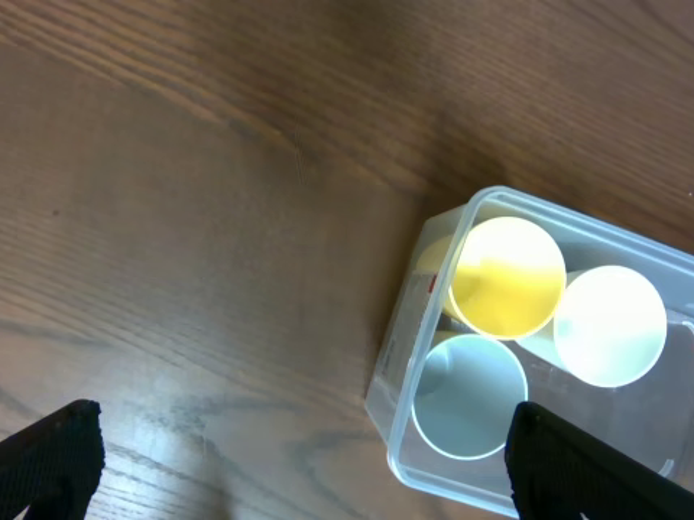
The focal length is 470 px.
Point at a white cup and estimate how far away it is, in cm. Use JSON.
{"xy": [605, 334], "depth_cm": 29.1}
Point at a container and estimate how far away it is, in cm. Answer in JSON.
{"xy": [675, 419], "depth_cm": 40.4}
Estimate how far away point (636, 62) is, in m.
0.395
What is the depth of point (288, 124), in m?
0.357
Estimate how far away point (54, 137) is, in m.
0.335
